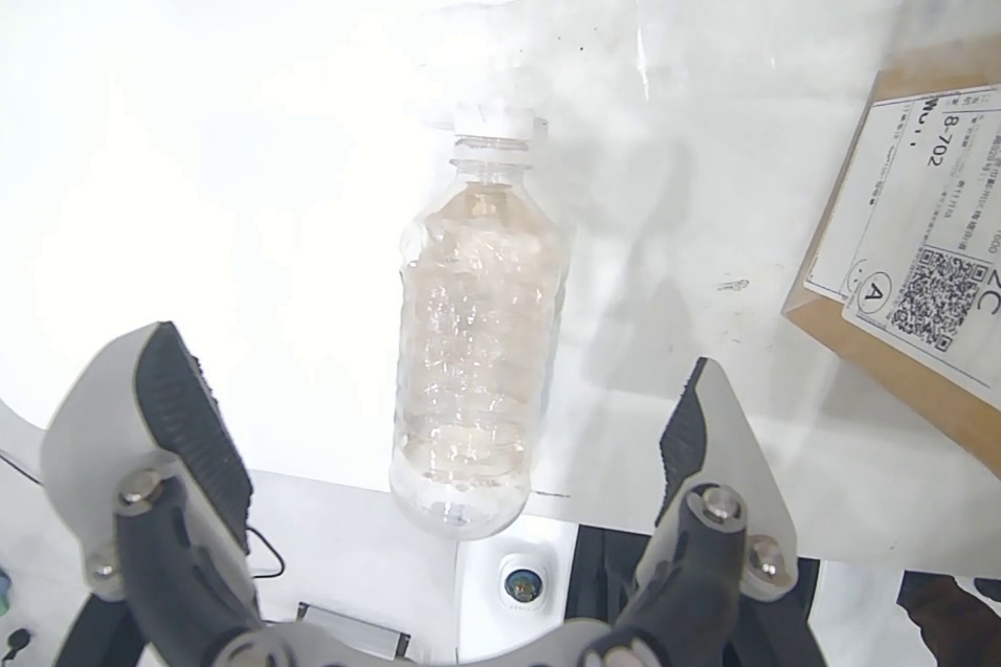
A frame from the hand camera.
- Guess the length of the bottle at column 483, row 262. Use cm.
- It comes to about 17.8 cm.
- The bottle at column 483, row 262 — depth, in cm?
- It's 18.7 cm away.
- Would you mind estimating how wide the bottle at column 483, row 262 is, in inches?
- I'd put it at 2.6 in.
